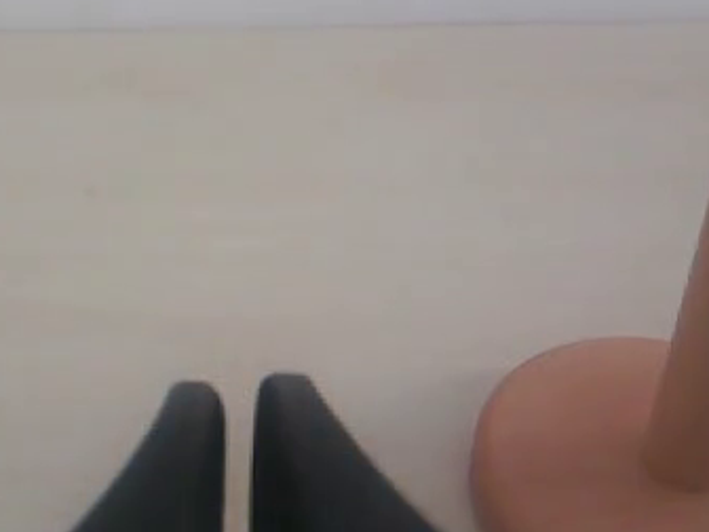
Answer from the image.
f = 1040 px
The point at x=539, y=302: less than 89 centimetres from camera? Yep.
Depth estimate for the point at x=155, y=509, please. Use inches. Roughly 3.3 inches from the viewpoint.
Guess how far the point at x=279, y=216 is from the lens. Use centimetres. 49.1 centimetres from the camera.
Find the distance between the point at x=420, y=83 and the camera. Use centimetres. It's roughly 62.1 centimetres from the lens.
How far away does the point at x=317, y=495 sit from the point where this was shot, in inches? Maybe 3.5 inches.
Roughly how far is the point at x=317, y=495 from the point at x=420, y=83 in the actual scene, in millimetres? My estimate is 549 millimetres.
